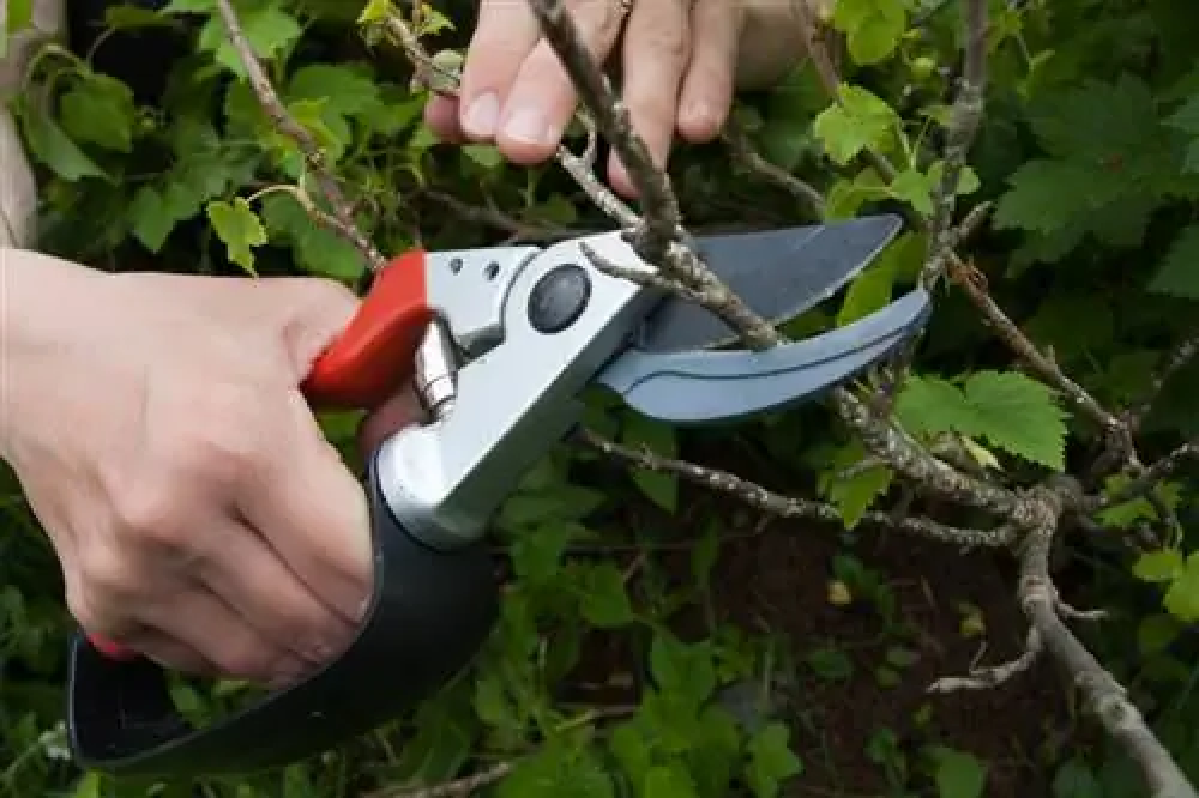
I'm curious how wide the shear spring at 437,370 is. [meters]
0.009m

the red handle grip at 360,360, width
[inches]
0.7in

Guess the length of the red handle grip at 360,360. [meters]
0.112m

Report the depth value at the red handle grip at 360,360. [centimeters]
65.1cm

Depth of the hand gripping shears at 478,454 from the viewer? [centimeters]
61.7cm

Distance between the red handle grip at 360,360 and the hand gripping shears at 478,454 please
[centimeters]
4.8cm

